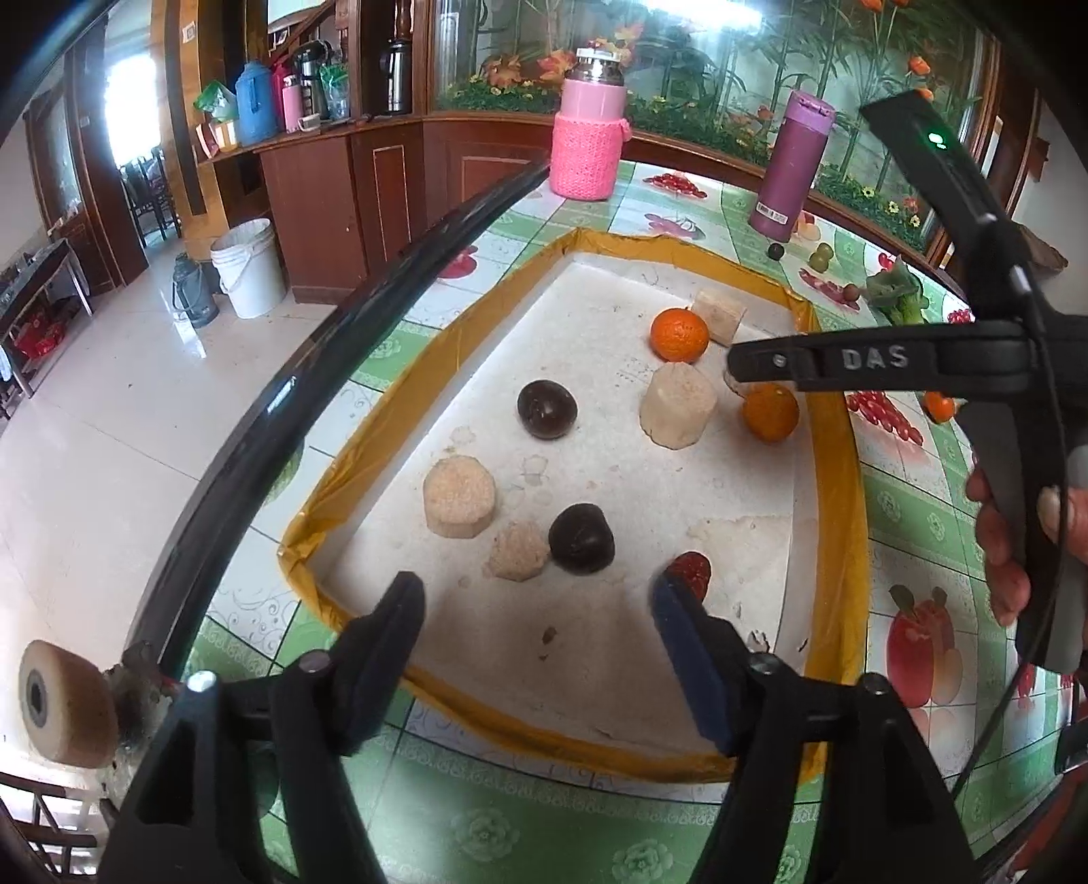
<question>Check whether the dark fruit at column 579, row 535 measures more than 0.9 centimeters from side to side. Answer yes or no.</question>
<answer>Yes</answer>
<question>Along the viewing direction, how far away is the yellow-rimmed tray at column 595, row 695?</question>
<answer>Estimated at 13 centimeters.</answer>
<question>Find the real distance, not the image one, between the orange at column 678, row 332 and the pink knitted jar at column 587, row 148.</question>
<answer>About 29 centimeters apart.</answer>
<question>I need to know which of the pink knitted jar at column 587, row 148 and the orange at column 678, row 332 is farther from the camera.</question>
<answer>The pink knitted jar is more distant.</answer>
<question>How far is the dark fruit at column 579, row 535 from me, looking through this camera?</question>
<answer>It's about 15 centimeters away.</answer>
